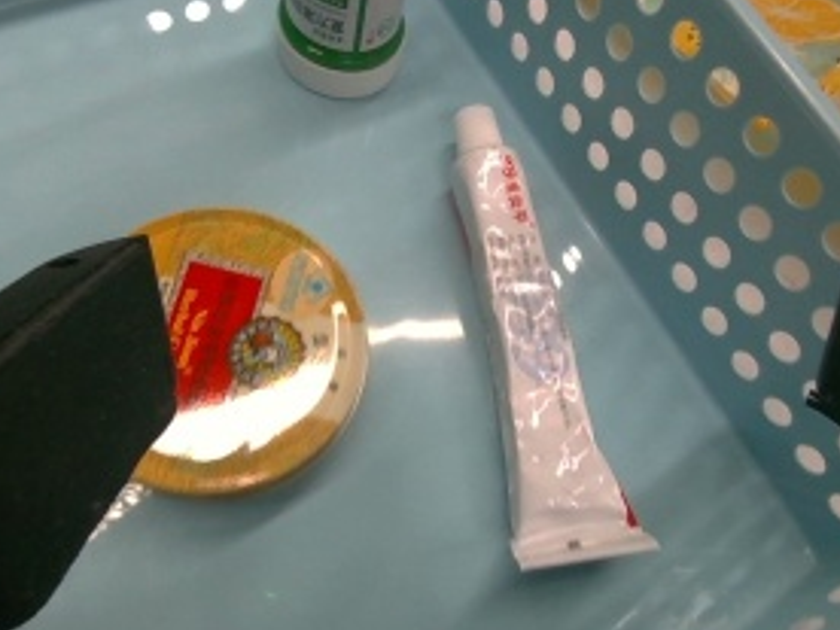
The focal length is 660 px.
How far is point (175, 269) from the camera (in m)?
0.158
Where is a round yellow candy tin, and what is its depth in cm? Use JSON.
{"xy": [269, 342], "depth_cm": 15.7}
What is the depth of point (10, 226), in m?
0.179
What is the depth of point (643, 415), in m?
0.194
